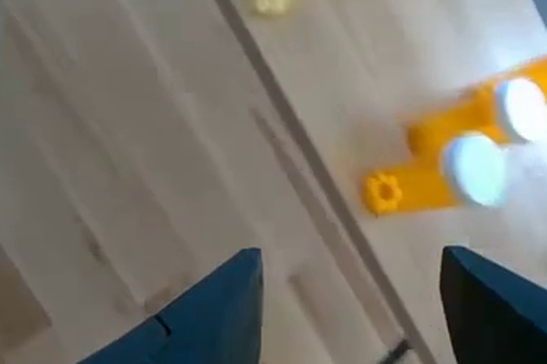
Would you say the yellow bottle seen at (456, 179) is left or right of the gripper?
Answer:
right
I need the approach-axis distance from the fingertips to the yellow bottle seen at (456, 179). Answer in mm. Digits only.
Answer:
80
